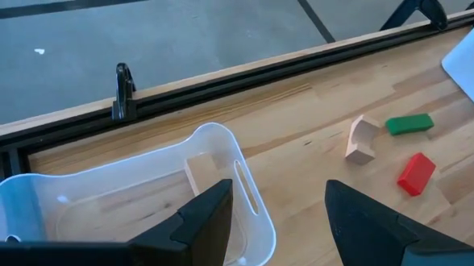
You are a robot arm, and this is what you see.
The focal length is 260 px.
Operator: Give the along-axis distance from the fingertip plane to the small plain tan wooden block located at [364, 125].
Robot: 0.264 metres
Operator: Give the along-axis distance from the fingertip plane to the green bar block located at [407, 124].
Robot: 0.296 metres
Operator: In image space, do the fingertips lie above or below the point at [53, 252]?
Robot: above
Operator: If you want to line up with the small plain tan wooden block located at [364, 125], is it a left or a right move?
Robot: right
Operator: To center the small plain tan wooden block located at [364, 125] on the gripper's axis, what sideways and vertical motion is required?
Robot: 0.138 metres to the right and 0.041 metres down
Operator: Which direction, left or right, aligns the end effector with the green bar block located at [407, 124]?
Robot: right
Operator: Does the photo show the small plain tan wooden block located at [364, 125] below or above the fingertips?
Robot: above
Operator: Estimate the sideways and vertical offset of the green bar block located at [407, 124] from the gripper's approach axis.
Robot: 0.219 metres to the right and 0.049 metres down
